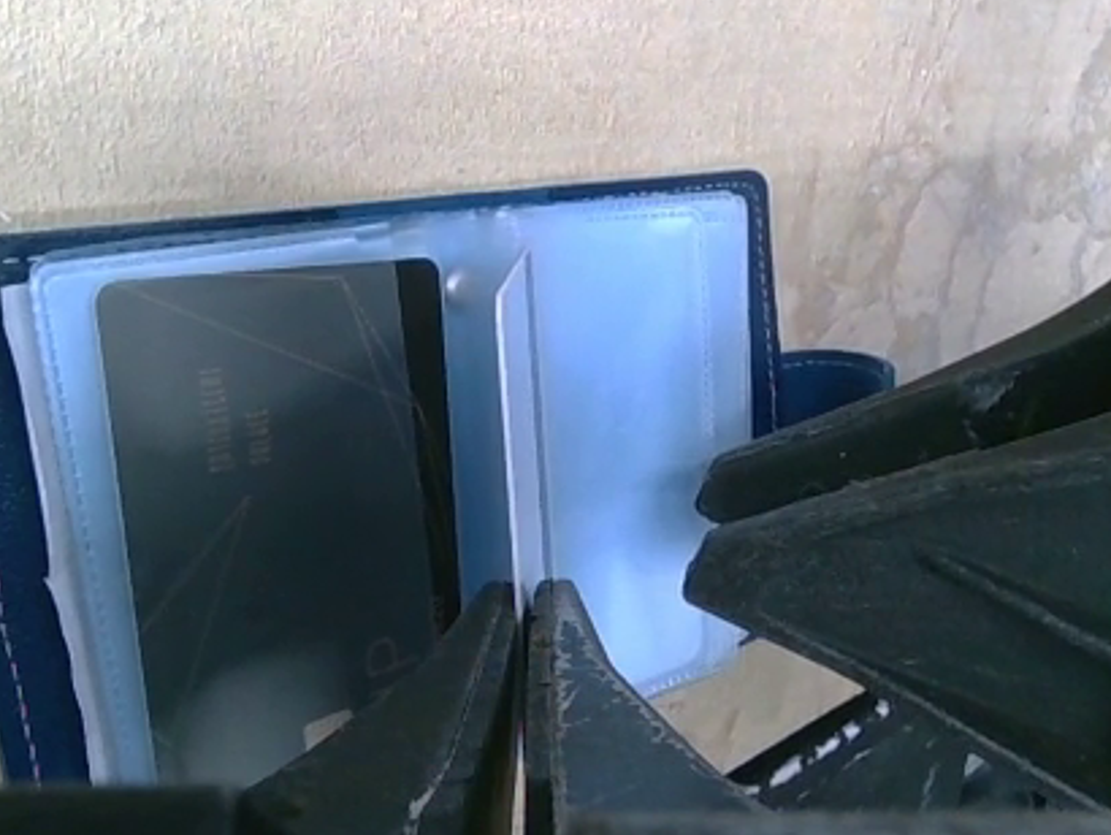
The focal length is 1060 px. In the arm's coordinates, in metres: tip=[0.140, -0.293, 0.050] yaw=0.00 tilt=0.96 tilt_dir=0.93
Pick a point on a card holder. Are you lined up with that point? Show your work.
Card holder: at (562, 375)
Spot straight below the gripper: (413, 565)
Error right in the picture ≈ 0.030 m
Error up in the picture ≈ 0.030 m
Picture right, in the arm's axes = (cos(yaw), sin(yaw)) = (cos(0.00), sin(0.00)) = (1.000, 0.000)
Picture up, in the arm's axes = (-sin(yaw), cos(yaw)) = (0.000, 1.000)
Move = error right · picture right + error up · picture up = 0.030 · (1.000, 0.000) + 0.030 · (0.000, 1.000) = (0.030, 0.030) m
Target = tip + move = (0.140, -0.293) + (0.030, 0.030) = (0.170, -0.263) m
Distance to move = √(0.030² + 0.030²) = 0.042 m
Lined up (within 0.02 m)? 0.042 ≥ 0.02, so no
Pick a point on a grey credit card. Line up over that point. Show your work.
Grey credit card: at (280, 424)
Spot straight below the gripper: (413, 565)
Error right in the picture ≈ -0.022 m
Error up in the picture ≈ 0.025 m
Picture right, in the arm's axes = (cos(yaw), sin(yaw)) = (cos(0.00), sin(0.00)) = (1.000, 0.000)
Picture up, in the arm's axes = (-sin(yaw), cos(yaw)) = (0.000, 1.000)
Move = error right · picture right + error up · picture up = -0.022 · (1.000, 0.000) + 0.025 · (0.000, 1.000) = (-0.022, 0.025) m
Target = tip + move = (0.140, -0.293) + (-0.022, 0.025) = (0.118, -0.268) m
Distance to move = √((-0.022)² + 0.025²) = 0.033 m
Lined up already (within 0.02 m)? 0.033 ≥ 0.02, so no
